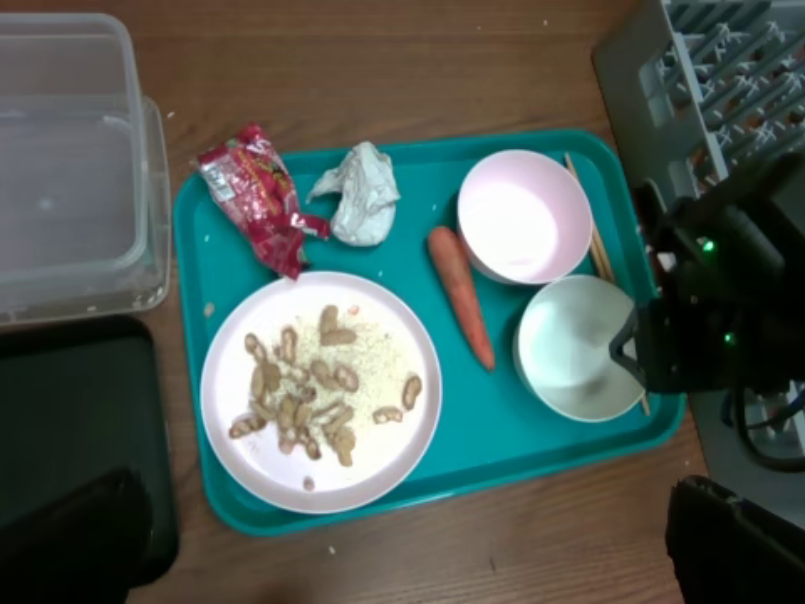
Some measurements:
[request] If you sort the carrot and the red wrapper by negative x ascending, which is at index 0, the carrot or the red wrapper?
[reply] The carrot.
[request] A vertical partition drawn in the image halfway between the carrot and the red wrapper splits the picture in two. Which part holds the red wrapper: left or right?
[reply] Left.
